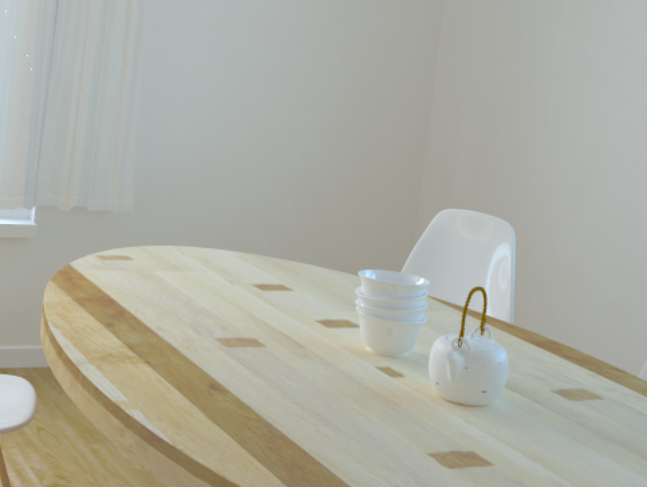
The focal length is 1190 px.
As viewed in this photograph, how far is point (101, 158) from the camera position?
172 inches

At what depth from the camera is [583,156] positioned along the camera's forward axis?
4.33m

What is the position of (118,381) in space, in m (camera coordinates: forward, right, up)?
(2.11, -0.36, -0.24)

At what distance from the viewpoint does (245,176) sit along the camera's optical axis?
4.79 m

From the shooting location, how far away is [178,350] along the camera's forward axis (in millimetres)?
2349

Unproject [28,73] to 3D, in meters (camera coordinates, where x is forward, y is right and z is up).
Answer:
(4.14, -1.05, 0.60)

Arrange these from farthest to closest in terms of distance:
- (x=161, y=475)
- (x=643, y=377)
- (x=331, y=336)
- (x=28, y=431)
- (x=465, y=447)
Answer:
(x=28, y=431) > (x=643, y=377) > (x=331, y=336) > (x=465, y=447) > (x=161, y=475)

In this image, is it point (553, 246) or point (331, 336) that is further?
point (553, 246)

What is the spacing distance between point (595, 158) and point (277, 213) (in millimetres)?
1325

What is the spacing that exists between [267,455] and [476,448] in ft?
1.22

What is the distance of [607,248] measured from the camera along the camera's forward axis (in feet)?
13.9

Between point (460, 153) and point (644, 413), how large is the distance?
2703mm

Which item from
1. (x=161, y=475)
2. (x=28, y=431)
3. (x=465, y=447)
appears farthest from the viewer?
(x=28, y=431)

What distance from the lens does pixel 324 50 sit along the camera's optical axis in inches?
190

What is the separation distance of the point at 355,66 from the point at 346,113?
0.20 metres

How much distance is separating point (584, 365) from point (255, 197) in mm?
2371

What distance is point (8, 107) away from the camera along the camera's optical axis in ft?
13.6

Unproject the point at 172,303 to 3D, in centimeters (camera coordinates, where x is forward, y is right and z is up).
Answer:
(271, -34, -13)

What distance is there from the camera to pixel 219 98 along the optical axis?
4.65 m

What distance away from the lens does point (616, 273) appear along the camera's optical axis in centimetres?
419

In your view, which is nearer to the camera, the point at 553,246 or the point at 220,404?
the point at 220,404

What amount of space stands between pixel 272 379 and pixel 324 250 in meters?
2.80

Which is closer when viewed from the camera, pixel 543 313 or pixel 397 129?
pixel 543 313
